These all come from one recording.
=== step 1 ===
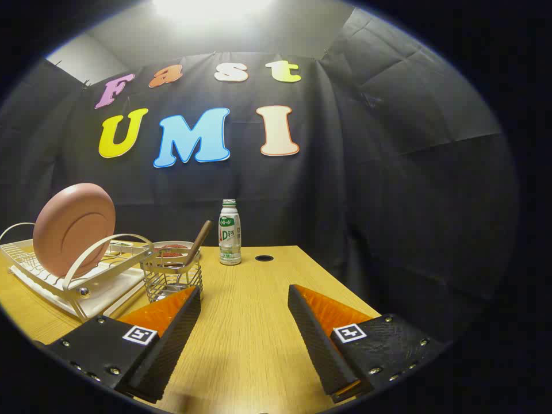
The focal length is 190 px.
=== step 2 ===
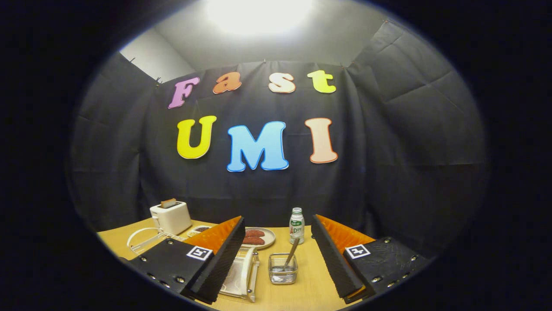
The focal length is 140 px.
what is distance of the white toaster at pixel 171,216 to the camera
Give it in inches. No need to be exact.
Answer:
18 inches
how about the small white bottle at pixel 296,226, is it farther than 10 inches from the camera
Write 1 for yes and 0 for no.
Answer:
1
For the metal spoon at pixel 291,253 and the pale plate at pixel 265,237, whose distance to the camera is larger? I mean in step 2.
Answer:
The pale plate
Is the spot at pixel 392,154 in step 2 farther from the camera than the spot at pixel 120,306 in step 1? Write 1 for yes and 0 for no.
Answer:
1
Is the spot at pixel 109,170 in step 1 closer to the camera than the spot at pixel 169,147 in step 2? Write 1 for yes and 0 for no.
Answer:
1
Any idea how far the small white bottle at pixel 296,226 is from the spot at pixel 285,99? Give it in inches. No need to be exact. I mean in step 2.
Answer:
32 inches
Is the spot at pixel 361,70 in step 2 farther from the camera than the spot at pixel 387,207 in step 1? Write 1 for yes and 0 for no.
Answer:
1
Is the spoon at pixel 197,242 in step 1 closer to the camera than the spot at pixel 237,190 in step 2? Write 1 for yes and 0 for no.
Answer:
1
